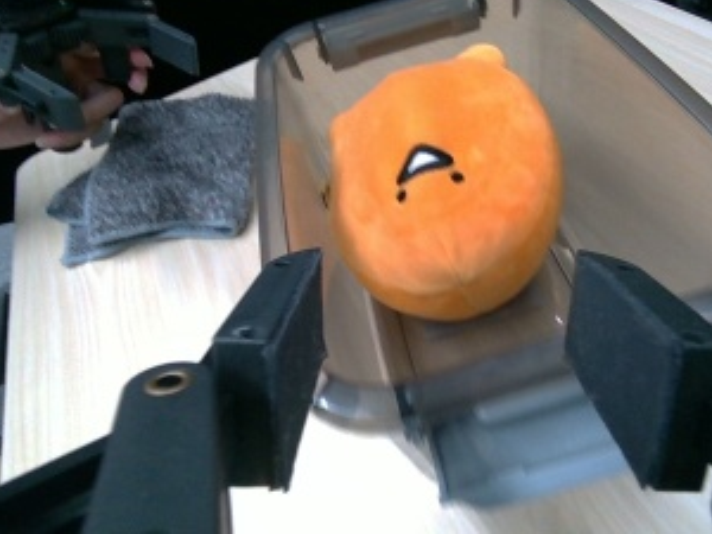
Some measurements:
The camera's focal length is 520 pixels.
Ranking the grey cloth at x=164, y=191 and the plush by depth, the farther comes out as the grey cloth.
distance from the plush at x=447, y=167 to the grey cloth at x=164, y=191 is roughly 9.7 inches
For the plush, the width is 4.4 inches.
